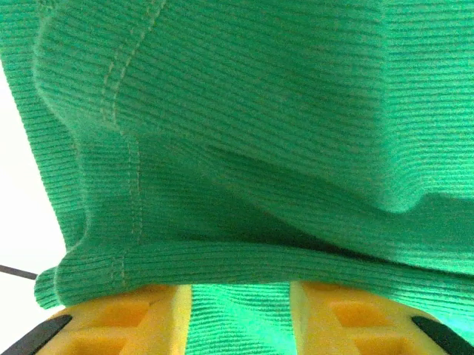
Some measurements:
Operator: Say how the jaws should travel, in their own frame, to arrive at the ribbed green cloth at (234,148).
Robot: Left: 0.002 metres, up: 0.049 metres, back: 0.005 metres
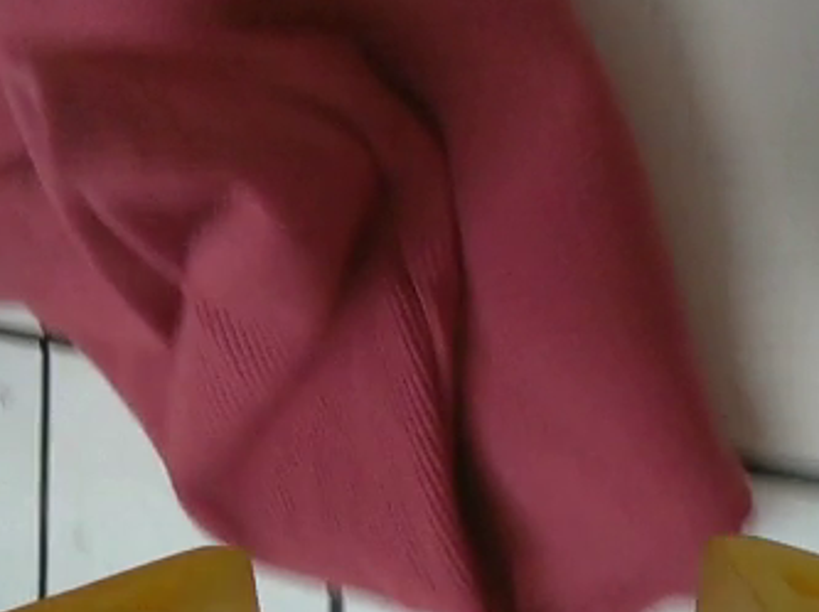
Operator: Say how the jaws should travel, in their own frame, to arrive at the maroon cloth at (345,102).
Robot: Left: 0.019 metres, up: 0.022 metres, forward: 0.081 metres
